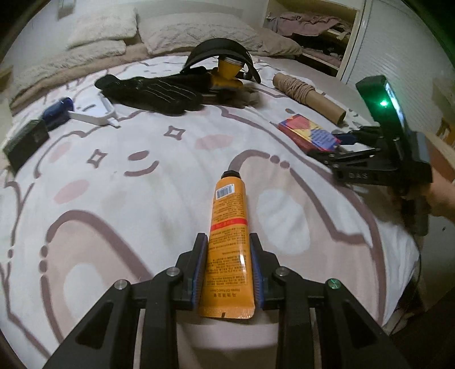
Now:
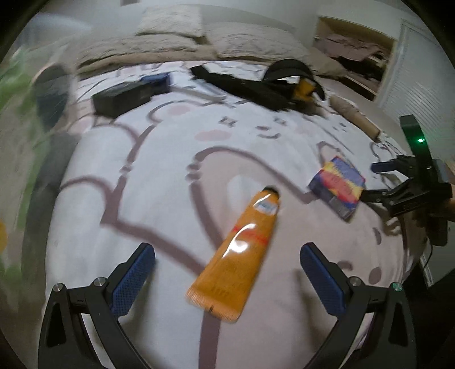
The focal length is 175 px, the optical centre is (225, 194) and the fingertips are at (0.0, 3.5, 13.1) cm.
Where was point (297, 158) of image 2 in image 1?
[171, 212]
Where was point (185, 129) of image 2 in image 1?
[50, 187]
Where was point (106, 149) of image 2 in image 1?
[3, 223]
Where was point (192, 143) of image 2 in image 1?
[49, 211]
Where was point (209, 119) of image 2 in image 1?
[79, 159]
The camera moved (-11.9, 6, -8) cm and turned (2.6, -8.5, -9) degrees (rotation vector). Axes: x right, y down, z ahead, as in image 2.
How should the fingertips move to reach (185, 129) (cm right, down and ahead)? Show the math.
Match in image 1: (50, 187)
Lens distortion: too large to triangulate
Depth ~ 23.3 cm
Right of the camera ~ -5.7 cm
Down from the camera ~ -9.2 cm
From the fingertips = (right, down, depth) - fingertips = (-5.7, -9.2, 23.3) - (0.0, 3.5, 13.1) = (-5.7, -12.7, 10.2) cm
Between the fingers? no
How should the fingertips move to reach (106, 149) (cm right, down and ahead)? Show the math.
Match in image 1: (3, 223)
Lens distortion: too large to triangulate
Depth ~ 19.3 cm
Right of the camera ~ -16.4 cm
Down from the camera ~ -6.2 cm
From the fingertips = (right, down, depth) - fingertips = (-16.4, -6.2, 19.3) - (0.0, 3.5, 13.1) = (-16.4, -9.7, 6.2) cm
Between the fingers? no
